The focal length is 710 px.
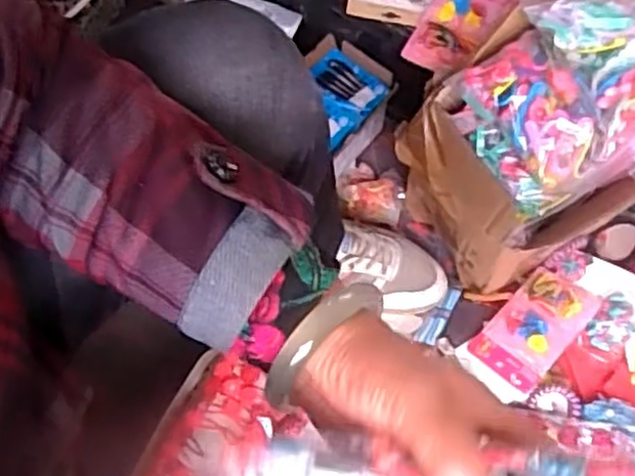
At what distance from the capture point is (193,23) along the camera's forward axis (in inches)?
16.11

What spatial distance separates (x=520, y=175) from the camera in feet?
2.071

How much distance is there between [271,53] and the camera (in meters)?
0.419

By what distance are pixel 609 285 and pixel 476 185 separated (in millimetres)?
283

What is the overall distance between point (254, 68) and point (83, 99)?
110 mm

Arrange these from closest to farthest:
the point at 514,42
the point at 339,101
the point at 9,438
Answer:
the point at 9,438, the point at 514,42, the point at 339,101

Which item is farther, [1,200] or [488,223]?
[488,223]

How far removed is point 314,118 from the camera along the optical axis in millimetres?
459

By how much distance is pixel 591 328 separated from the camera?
2.668 feet

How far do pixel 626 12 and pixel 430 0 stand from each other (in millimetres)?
240

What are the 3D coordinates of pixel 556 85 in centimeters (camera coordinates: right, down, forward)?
(20.0, -12.8, 60.4)

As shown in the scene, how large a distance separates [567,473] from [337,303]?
0.118 metres

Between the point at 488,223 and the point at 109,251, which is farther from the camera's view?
the point at 488,223

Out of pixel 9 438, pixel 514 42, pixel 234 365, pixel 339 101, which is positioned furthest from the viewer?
pixel 339 101

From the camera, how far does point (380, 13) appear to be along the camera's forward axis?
76.5 centimetres

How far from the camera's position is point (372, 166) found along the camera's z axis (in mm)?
915

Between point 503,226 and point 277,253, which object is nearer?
point 277,253

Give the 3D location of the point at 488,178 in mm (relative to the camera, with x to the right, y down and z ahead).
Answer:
(149, -52, 629)

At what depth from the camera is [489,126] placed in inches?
25.35

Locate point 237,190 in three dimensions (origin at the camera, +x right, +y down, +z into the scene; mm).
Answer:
(-38, -22, 333)

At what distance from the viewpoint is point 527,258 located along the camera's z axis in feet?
2.660

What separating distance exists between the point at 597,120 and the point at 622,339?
1.055 feet

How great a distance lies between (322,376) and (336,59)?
589 mm
